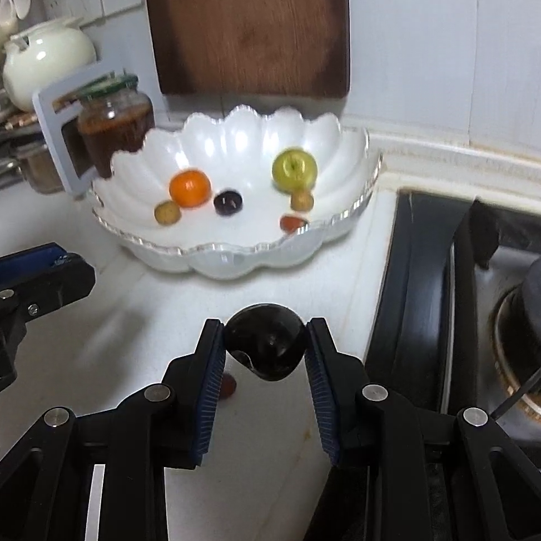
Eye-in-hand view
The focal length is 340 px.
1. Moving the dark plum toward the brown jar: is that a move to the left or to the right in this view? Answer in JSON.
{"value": "left"}
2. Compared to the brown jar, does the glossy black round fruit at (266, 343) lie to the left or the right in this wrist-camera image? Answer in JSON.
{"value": "right"}
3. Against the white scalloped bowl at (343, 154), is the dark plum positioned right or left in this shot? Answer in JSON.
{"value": "left"}
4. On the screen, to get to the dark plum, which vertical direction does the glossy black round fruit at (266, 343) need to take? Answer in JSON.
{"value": "up"}
